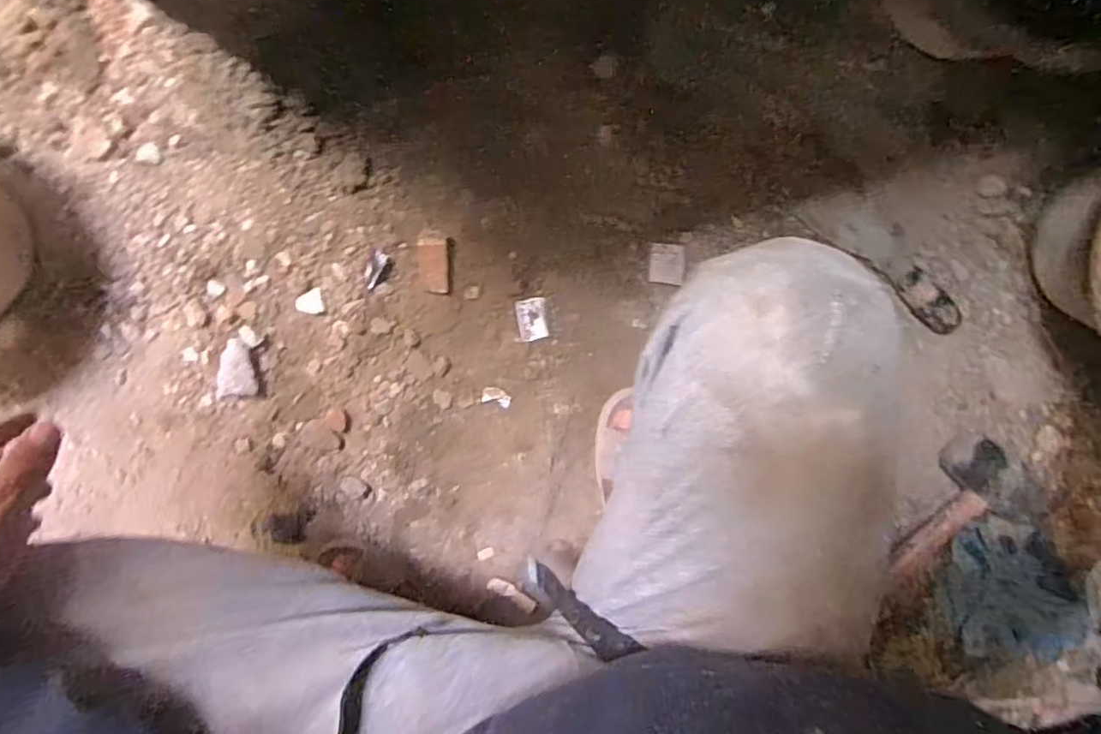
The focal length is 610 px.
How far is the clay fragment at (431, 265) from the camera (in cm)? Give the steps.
Endpoints: (433, 235), (435, 294)
Real size ≈ 5.9 cm
Apparent size = √((435 − 433)² + (294 − 235)²) = 59 px
Depth = focal length × real size / apparent size = 610 × 5.9 / 59 = 61.0 cm
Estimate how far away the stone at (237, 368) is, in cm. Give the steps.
Endpoints: (237, 337), (237, 399)
Real size ≈ 6.2 cm
Apparent size = 399 − 337 = 62 px
Depth = focal length × real size / apparent size = 610 × 6.2 / 62 = 61.0 cm
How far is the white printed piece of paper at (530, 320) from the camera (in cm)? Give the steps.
Endpoints: (529, 298), (535, 341)
Real size ≈ 4.5 cm
Apparent size = √((535 − 529)² + (341 − 298)²) = 43 px
Depth = focal length × real size / apparent size = 610 × 4.5 / 43 = 63.8 cm
